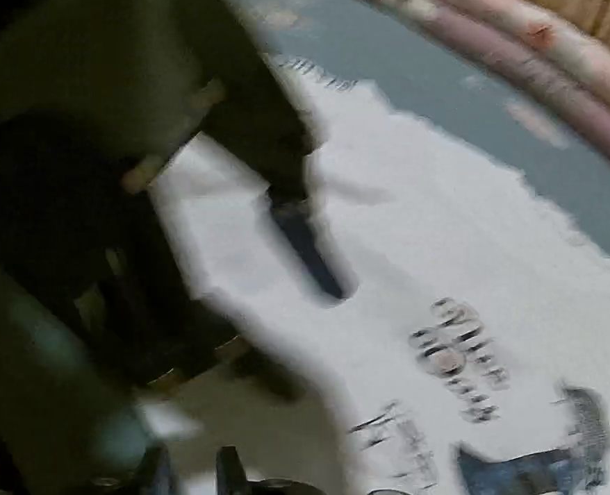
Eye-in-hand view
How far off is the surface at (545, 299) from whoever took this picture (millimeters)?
I'd say 383 mm.

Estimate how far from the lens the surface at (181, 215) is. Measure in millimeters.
Estimated at 307 mm.

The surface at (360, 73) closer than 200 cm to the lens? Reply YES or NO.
YES.

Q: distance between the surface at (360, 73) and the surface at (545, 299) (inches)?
Around 16.3 in, point to point.

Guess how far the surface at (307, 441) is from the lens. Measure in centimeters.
The surface at (307, 441) sits about 21.5 cm away.

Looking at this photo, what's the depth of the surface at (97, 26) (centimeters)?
I'd estimate 12.3 cm.

